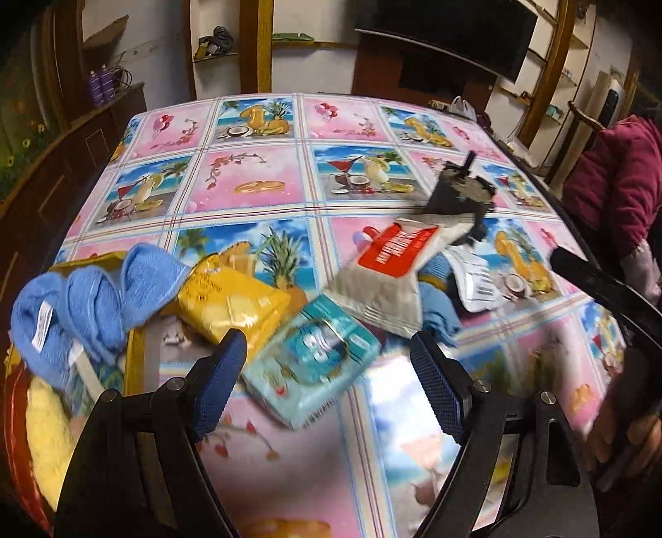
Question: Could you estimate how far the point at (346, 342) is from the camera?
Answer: about 5.8 inches

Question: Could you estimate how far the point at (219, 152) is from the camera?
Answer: about 11.4 inches

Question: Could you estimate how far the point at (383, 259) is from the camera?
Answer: about 6.5 inches

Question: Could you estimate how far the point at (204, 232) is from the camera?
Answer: about 8.3 inches

